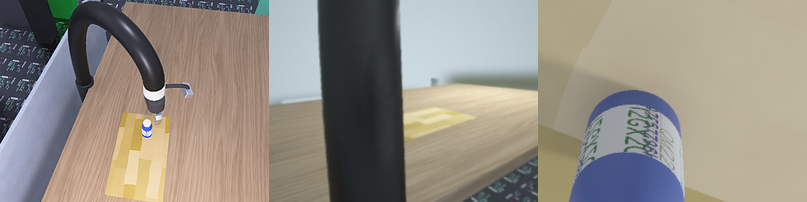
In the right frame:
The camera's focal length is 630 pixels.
Looking through the camera, point (650, 153) is about 22.9 centimeters away.
Comparing how far the bottle located at (627, 197) and point (651, 28) are from the camera, the nearer is the bottle located at (627, 197).
Point (737, 147) and the bottle located at (627, 197) are 9.0 centimeters apart.
Looking through the camera, point (737, 147) is about 28.8 centimeters away.
In camera coordinates, point (695, 81) has a depth of 27.4 centimeters.
The depth of point (621, 35) is 26.4 centimeters.
